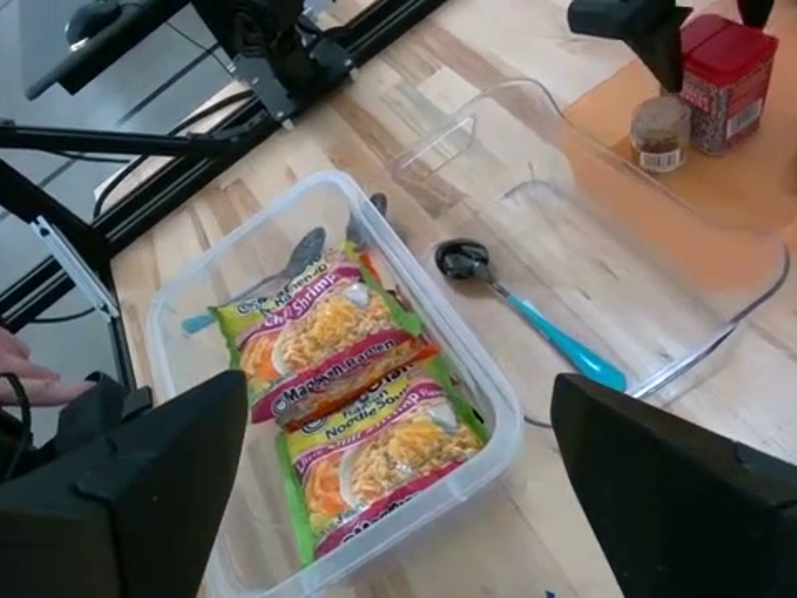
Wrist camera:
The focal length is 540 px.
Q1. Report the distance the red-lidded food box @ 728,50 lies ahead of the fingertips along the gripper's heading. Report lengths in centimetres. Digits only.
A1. 32.3

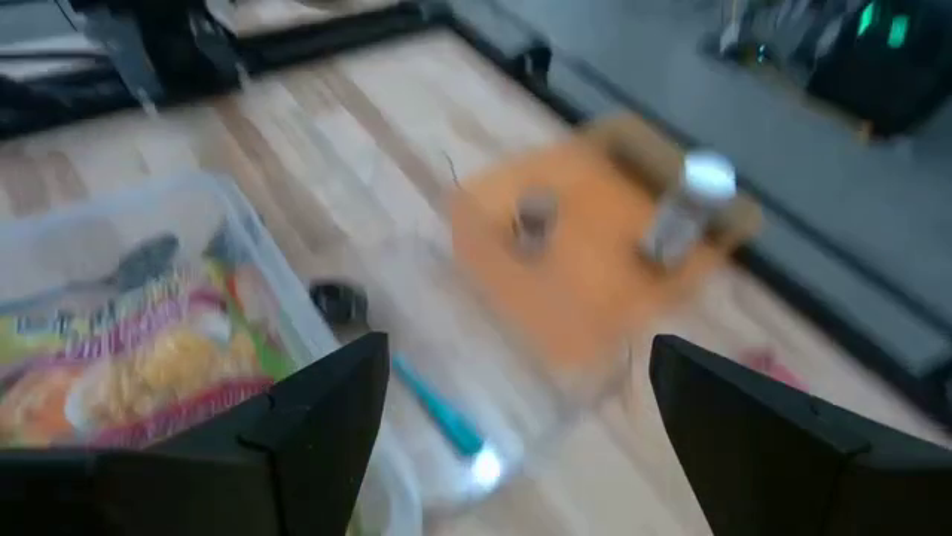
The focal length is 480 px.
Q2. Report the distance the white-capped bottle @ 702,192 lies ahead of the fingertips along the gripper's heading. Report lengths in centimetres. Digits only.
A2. 31.4

